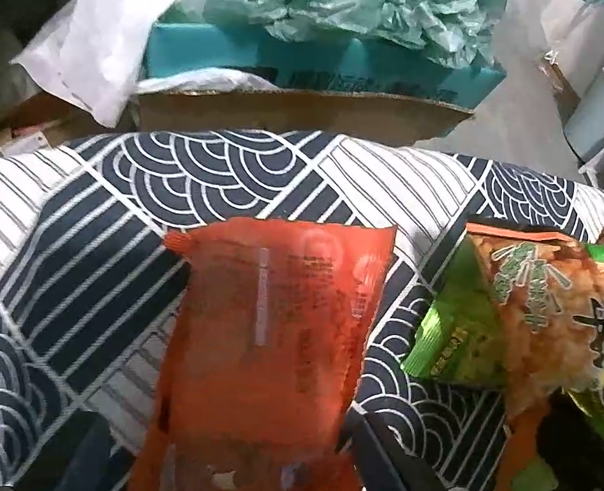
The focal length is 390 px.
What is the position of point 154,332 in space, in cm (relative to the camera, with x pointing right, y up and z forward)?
(-5.7, -3.3, 14.0)

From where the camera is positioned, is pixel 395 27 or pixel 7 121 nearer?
pixel 395 27

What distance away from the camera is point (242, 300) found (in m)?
0.13

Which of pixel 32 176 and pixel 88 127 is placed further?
pixel 88 127

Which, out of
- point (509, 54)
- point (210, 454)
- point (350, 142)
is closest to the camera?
point (210, 454)

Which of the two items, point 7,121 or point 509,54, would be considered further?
point 509,54

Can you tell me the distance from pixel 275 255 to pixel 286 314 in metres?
0.02

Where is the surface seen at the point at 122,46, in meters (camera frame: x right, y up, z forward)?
(-0.119, 0.150, 0.236)

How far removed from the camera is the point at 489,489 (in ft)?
0.54

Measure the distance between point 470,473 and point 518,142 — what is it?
1004 mm

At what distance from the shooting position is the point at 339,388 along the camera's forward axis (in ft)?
0.41

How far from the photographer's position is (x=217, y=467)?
0.11 meters

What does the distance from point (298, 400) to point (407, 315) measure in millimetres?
86

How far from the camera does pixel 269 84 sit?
29.9 cm

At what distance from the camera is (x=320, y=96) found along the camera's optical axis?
0.33 m

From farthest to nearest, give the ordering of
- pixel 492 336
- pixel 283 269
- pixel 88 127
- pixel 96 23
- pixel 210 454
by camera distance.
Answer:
pixel 88 127 > pixel 96 23 > pixel 492 336 > pixel 283 269 > pixel 210 454

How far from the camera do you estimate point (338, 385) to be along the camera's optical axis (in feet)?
0.41

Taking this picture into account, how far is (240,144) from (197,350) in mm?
101

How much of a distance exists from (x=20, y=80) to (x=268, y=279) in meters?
0.61

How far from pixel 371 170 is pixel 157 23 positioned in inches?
7.04

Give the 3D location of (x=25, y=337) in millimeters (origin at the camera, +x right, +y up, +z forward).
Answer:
(-106, -33, 121)

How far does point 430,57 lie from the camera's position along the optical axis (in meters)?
0.28

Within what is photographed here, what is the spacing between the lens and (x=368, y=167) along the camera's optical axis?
0.20m
